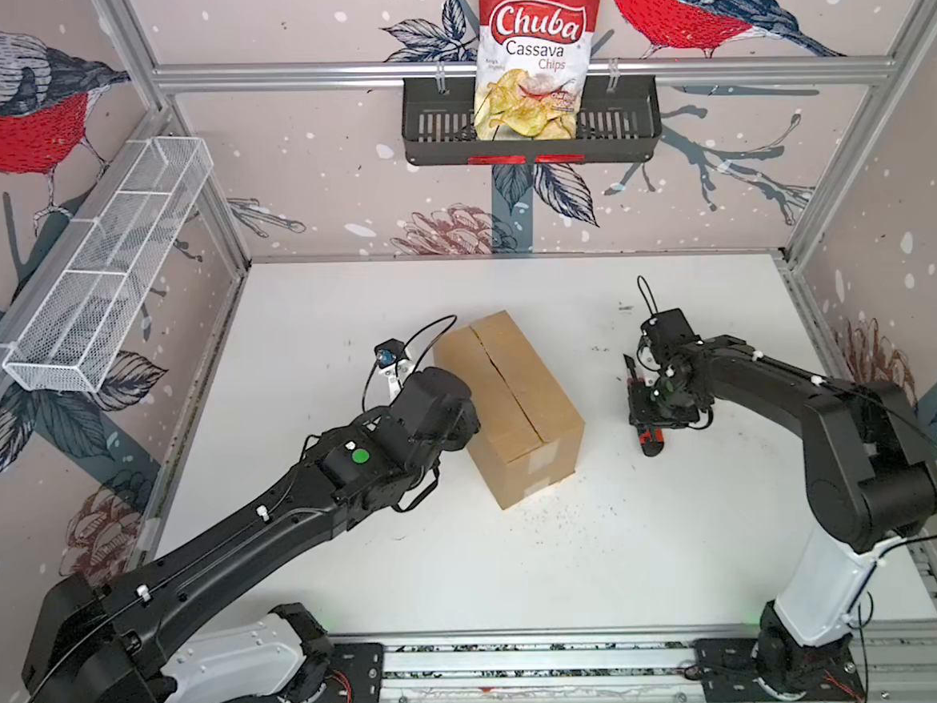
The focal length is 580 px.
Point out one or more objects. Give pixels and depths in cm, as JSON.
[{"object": "Chuba cassava chips bag", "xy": [518, 101], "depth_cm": 89.0}, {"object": "aluminium base rail", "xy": [546, 676], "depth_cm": 75.6}]
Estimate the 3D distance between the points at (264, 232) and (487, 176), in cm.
49.2
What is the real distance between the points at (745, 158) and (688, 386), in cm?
58.0
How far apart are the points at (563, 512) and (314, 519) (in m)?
0.493
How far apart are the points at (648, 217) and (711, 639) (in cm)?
77.1
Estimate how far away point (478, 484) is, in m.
0.916
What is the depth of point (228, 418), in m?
0.998
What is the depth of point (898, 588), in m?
0.812
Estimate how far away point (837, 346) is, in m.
1.142
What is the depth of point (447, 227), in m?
1.232
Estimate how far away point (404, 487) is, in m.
0.564
